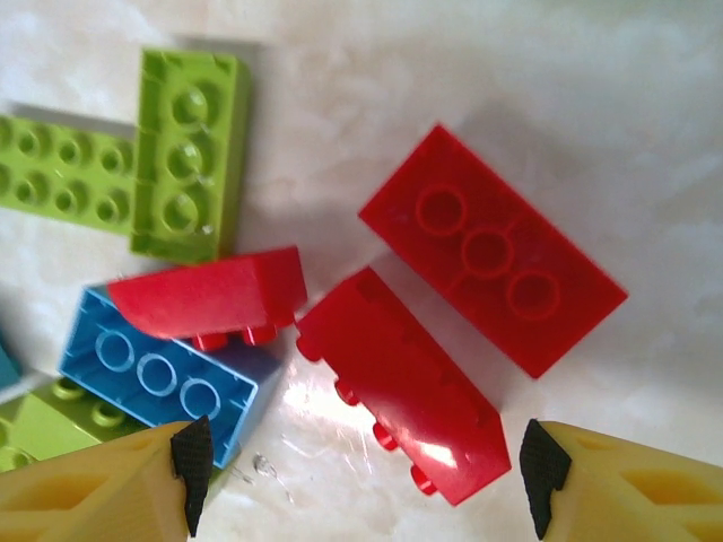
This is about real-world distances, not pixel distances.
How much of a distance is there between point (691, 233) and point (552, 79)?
0.190ft

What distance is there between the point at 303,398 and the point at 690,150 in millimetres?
137

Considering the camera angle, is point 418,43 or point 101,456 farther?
point 418,43

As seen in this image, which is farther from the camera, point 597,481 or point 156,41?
point 156,41

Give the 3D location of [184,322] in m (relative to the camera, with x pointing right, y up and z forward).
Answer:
(-0.049, -0.013, 0.124)

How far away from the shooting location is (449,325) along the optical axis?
139 mm

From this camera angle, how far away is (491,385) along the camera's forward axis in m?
0.139

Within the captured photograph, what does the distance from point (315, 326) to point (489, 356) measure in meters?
0.056

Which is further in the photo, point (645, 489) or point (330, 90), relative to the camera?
point (330, 90)

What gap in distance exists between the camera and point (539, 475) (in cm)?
8.5

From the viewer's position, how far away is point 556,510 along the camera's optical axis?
0.078 metres

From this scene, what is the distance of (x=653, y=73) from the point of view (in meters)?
0.119

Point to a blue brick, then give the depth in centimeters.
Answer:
(153, 373), 14.3 centimeters

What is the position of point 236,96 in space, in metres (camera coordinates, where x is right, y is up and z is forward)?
(-0.038, 0.054, 0.133)

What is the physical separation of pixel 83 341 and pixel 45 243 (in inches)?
1.89

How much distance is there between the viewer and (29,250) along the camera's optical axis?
16.7cm

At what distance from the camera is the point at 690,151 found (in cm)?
12.0

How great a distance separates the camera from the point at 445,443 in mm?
116
